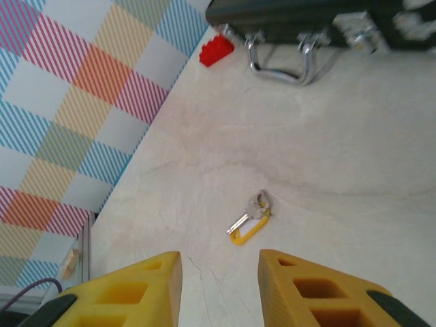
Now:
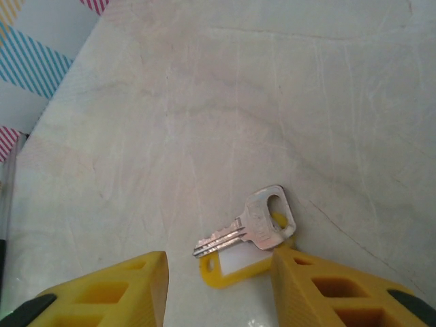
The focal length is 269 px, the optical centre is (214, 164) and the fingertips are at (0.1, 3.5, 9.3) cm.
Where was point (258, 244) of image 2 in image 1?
[255, 216]
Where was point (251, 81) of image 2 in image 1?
[245, 148]
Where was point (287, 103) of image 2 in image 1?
[261, 154]
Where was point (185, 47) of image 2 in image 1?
[210, 137]
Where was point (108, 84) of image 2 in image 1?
[163, 164]
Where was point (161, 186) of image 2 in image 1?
[205, 210]
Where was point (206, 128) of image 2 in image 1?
[226, 175]
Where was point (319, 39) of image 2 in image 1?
[270, 125]
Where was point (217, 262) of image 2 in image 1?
[238, 232]
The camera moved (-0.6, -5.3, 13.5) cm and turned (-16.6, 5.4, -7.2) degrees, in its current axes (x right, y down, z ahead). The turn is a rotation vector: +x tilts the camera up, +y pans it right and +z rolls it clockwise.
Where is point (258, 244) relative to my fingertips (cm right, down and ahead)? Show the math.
Same point in image 1: (255, 216)
Lens distortion: small
Without the rotation = (255, 216) rotated by (16.6, -5.4, 7.2) degrees = (227, 140)
Parallax in y = 140 - 244 = -104 px
Pixels from centre = 140 - 164 = -24 px
Depth = (focal length * move down - pixels from centre * move ahead) / parallax = (269 * (-5.3) - (-24) * 13.5) / (-104) = (-1425.7 - (-324)) / (-104) = -1101.7 / (-104) = 10.6 cm
Right of the camera = (x - centre x) * depth / focal length = (258 - 214) * 10.6 / 269 = 1.7 cm
Down from the camera = (y - centre y) * depth / focal length = (244 - 164) * 10.6 / 269 = 3.2 cm
Offset = (right, down, depth) - fingertips = (1.7, 3.2, 10.6) - (0.1, 3.5, 9.3) = (1.6, -0.3, 1.3) cm
If I closed now, would that point be between the fingertips? maybe
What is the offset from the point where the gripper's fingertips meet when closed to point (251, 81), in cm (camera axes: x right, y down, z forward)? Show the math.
Same point in image 1: (245, 148)
Lens distortion: small
Without the rotation = (245, 148) rotated by (16.6, -5.4, 7.2) degrees = (227, 69)
Parallax in x = 227 - 251 = -24 px
Pixels from centre = 227 - 214 = 13 px
Depth = (focal length * move right - pixels from centre * move ahead) / parallax = (269 * (-0.6) - 13 * 13.5) / (-24) = (-161.4 - 175.5) / (-24) = -336.9 / (-24) = 14.0 cm
Right of the camera = (x - centre x) * depth / focal length = (251 - 214) * 14.0 / 269 = 1.9 cm
Down from the camera = (y - centre y) * depth / focal length = (81 - 164) * 14.0 / 269 = -4.3 cm
Offset = (right, down, depth) - fingertips = (1.9, -4.3, 14.0) - (0.1, 3.5, 9.3) = (1.8, -7.8, 4.7) cm
If I closed now, would that point be between the fingertips? no
